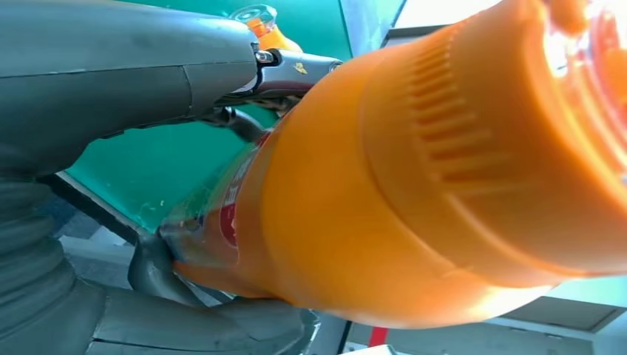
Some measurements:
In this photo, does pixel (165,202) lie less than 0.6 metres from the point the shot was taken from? yes
